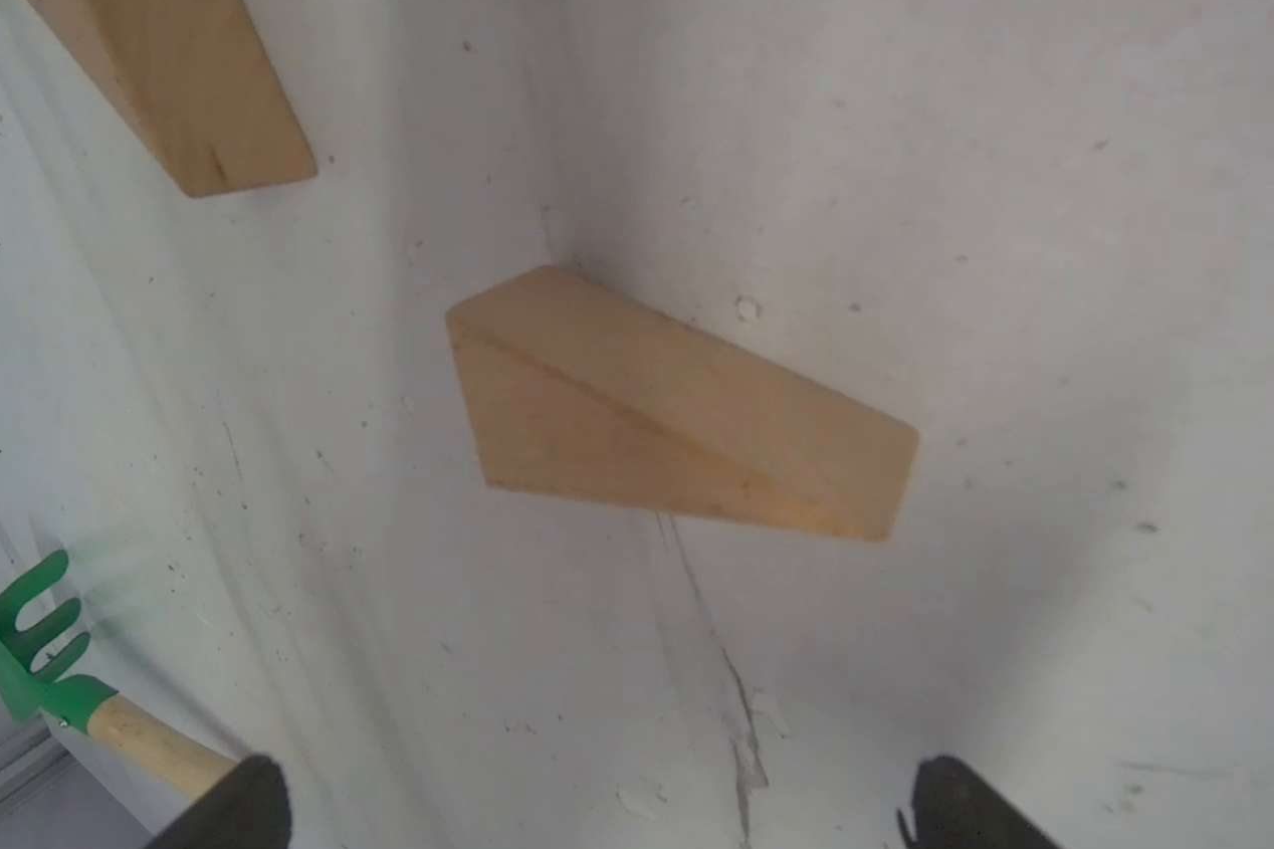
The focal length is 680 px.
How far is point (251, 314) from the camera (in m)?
0.172
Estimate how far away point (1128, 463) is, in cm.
8.6
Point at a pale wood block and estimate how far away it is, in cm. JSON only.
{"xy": [619, 410], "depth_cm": 8.8}
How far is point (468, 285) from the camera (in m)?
0.131
